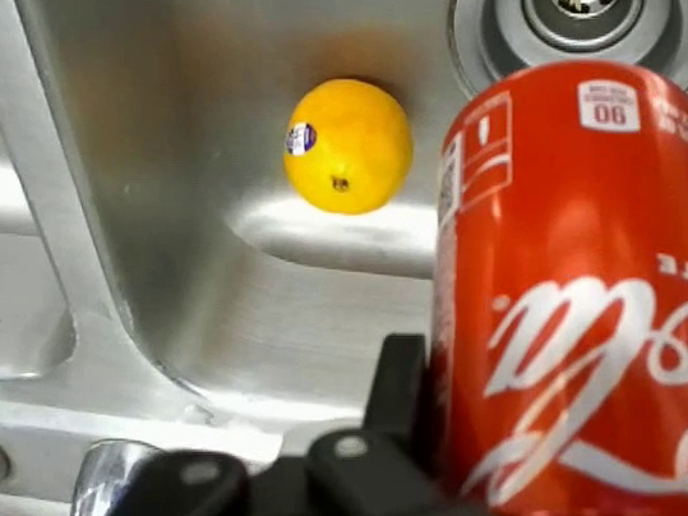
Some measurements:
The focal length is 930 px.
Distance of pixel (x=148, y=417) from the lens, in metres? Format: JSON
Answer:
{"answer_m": 0.450}
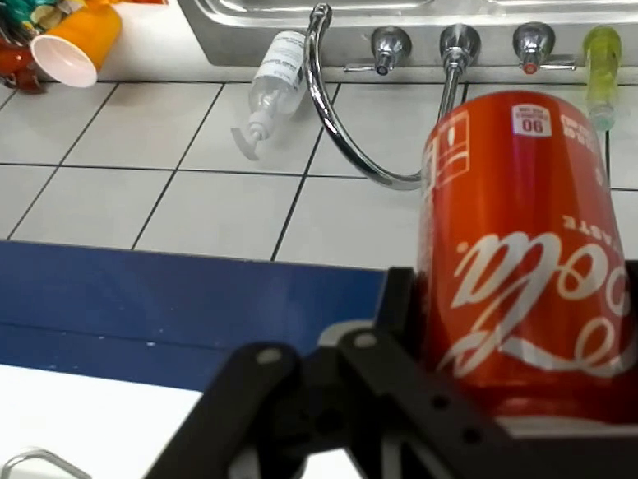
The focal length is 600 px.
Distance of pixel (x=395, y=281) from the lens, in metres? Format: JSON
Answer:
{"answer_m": 0.154}
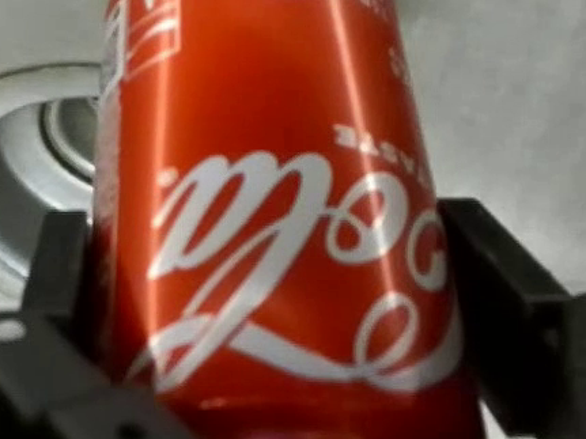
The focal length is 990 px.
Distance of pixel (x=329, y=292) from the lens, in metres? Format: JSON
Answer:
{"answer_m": 0.133}
